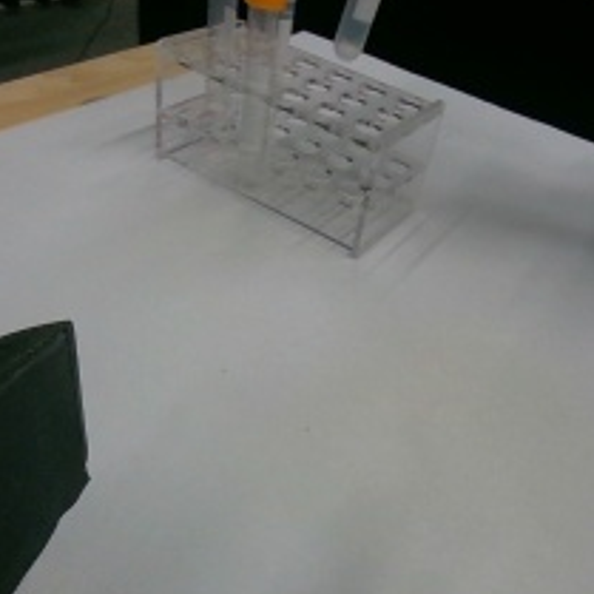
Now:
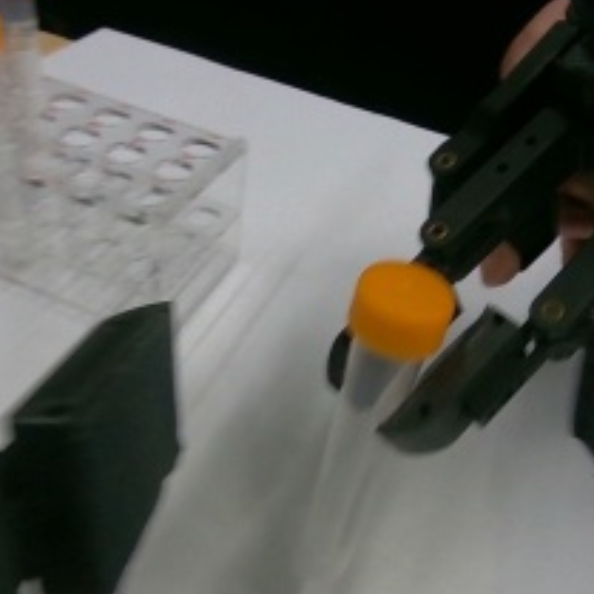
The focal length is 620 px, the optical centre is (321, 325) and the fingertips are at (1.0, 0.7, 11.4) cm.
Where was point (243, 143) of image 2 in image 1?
[441, 105]
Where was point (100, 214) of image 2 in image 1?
[335, 137]
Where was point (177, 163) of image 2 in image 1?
[390, 113]
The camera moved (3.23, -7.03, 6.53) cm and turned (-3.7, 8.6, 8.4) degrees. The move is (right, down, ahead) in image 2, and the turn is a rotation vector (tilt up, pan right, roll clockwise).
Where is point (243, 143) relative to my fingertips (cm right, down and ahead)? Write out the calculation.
Match in image 1: (441, 105)
Lens distortion: small
Without the rotation = (441, 105) rotated by (3.7, -8.6, -8.4) degrees = (312, 54)
Disparity in y = 54 − 143 = -89 px
Pixels from centre = 54 − 325 = -271 px
Depth = (focal length × move down − pixels from centre × move ahead) / disparity = (620 × (-7.03) − (-271) × 6.53) / (-89) = (-4358.6 − (-1769.63)) / (-89) = -2588.97 / (-89) = 29.1 cm
Right of the camera = (x − centre x) × depth / focal length = (243 − 321) × 29.1 / 620 = -3.7 cm
Down from the camera = (y − centre y) × depth / focal length = (143 − 325) × 29.1 / 620 = -8.5 cm
From the fingertips = (right, down, depth) − fingertips = (-3.7, -8.5, 29.1) − (1.0, 0.7, 11.4) = (-4.7, -9.2, 17.7) cm
Between the fingers? no
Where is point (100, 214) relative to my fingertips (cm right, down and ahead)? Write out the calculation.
Match in image 1: (335, 137)
Lens distortion: small
Without the rotation = (335, 137) rotated by (3.7, -8.6, -8.4) degrees = (209, 97)
Disparity in y = 97 − 214 = -117 px
Pixels from centre = 97 − 325 = -228 px
Depth = (focal length × move down − pixels from centre × move ahead) / disparity = (620 × (-7.03) − (-228) × 6.53) / (-117) = (-4358.6 − (-1488.84)) / (-117) = -2869.76 / (-117) = 24.5 cm
Right of the camera = (x − centre x) × depth / focal length = (100 − 321) × 24.5 / 620 = -8.7 cm
Down from the camera = (y − centre y) × depth / focal length = (214 − 325) × 24.5 / 620 = -4.4 cm
From the fingertips = (right, down, depth) − fingertips = (-8.7, -4.4, 24.5) − (1.0, 0.7, 11.4) = (-9.7, -5.1, 13.1) cm
Between the fingers? no
